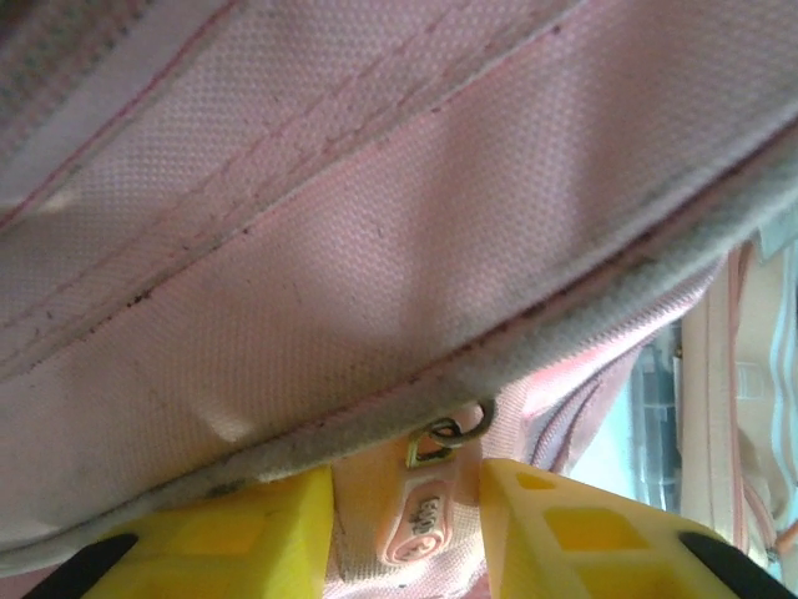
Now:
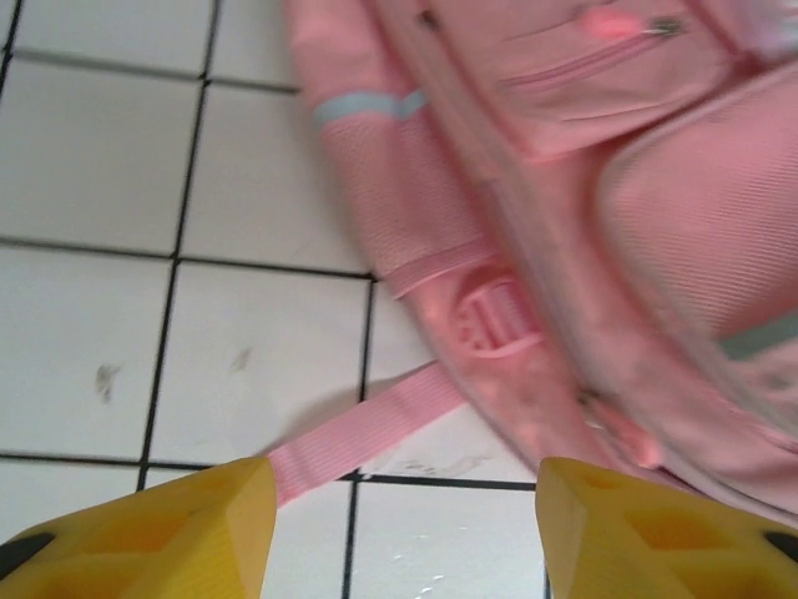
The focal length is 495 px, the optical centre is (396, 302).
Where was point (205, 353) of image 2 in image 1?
out of view
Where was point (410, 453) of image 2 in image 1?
out of view
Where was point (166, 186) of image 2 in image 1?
out of view
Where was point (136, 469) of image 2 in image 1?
out of view
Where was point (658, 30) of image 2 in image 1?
out of view
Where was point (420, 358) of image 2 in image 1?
out of view
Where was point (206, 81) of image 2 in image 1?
out of view
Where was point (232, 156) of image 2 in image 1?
out of view
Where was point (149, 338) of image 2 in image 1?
out of view
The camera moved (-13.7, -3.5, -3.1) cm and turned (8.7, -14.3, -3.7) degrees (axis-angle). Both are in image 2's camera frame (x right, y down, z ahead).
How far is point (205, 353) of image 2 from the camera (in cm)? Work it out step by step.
In image 1: out of view, so can't triangulate
Depth by eye ≈ 24.1 cm
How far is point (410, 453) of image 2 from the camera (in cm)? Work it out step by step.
In image 1: out of view, so can't triangulate
Depth by eye ≈ 24.5 cm
